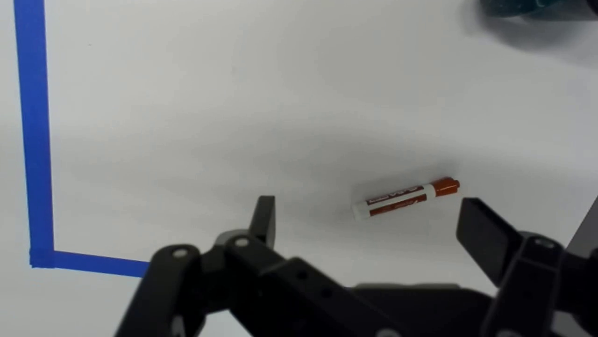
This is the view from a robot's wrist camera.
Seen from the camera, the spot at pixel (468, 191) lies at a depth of 39.4 centimeters.
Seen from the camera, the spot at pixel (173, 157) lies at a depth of 35.0 centimeters.
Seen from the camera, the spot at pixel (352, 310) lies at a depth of 7.7 centimeters.
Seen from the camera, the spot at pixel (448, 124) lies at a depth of 36.0 centimeters.
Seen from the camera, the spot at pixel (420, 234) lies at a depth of 41.2 centimeters.
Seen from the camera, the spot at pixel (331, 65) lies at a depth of 32.7 centimeters.
